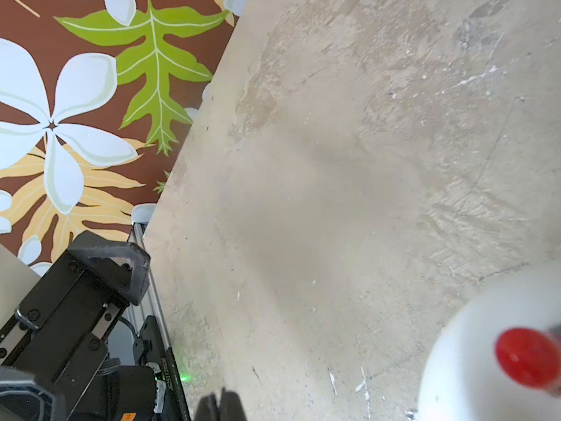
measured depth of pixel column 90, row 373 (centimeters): 21.9
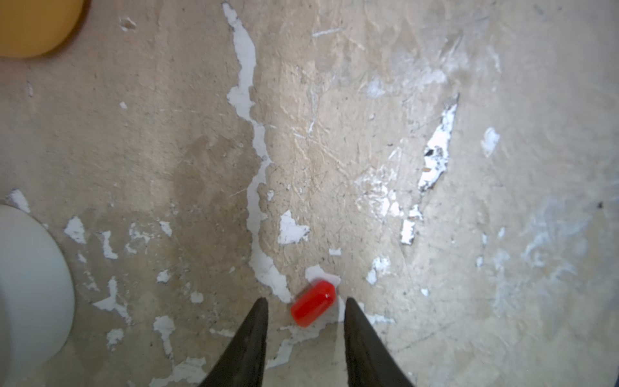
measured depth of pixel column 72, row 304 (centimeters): 12.8
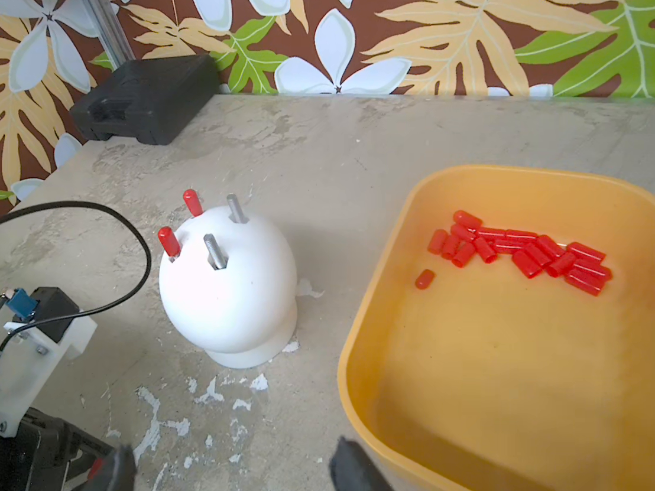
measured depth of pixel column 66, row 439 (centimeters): 22.4
